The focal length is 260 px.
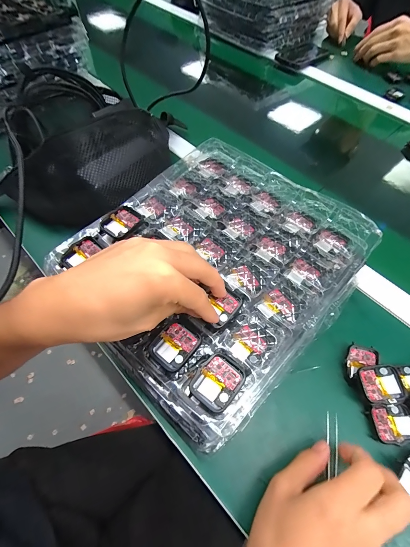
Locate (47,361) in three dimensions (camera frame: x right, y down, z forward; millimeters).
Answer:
(-577, 338, 955)

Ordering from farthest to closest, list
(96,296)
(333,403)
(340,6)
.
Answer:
(340,6) → (333,403) → (96,296)

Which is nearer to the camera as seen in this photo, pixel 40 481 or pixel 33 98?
pixel 40 481

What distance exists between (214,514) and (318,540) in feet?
0.535

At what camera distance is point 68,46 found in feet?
1.704

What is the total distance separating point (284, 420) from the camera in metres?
0.262

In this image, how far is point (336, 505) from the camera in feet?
0.545

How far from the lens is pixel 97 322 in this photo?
18.1cm

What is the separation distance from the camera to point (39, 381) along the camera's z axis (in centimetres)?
93.2

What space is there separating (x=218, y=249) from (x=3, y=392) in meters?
1.045

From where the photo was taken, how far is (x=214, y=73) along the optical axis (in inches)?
33.95

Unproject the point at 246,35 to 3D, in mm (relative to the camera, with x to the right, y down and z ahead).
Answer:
(113, -605, 732)

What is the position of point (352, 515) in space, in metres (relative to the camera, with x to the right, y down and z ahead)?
(0.106, 0.174, 0.165)

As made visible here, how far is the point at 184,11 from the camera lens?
88.4cm

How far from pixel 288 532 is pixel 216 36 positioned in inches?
40.32

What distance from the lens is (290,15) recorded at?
70.7cm

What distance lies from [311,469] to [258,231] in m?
0.247

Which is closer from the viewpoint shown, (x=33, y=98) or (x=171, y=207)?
(x=171, y=207)

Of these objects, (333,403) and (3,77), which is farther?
(3,77)

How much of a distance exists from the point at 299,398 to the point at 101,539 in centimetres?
30.0

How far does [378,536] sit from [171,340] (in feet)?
0.697

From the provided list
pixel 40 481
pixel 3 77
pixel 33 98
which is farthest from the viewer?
pixel 3 77

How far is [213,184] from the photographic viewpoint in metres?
0.358
